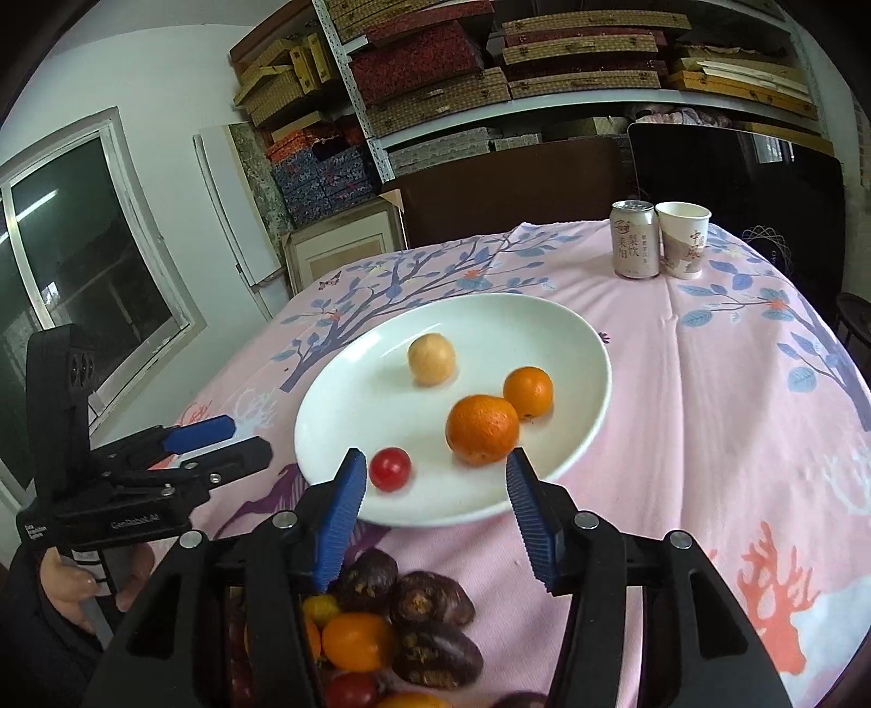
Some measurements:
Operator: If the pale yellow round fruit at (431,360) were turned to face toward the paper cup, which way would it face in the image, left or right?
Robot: right
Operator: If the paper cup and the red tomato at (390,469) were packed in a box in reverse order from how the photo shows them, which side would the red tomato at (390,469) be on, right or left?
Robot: right
